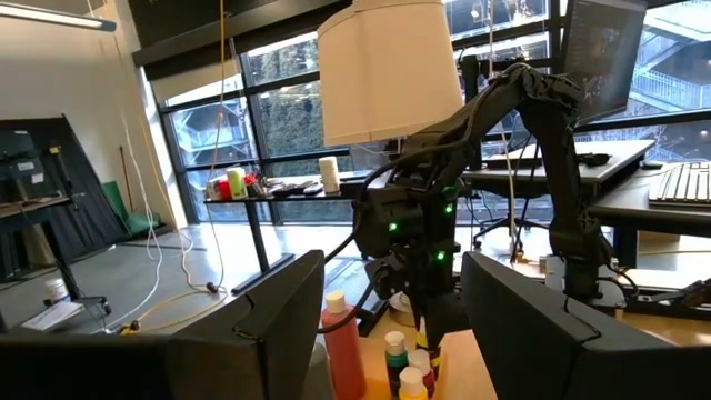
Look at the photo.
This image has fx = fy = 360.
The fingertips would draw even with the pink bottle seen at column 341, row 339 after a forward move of 31 centimetres.
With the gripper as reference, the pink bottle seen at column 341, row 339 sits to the left.
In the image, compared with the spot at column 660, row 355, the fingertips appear higher.
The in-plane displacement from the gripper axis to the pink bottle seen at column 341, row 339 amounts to 4 centimetres to the left and 29 centimetres down.
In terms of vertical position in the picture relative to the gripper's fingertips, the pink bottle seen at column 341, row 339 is further down.
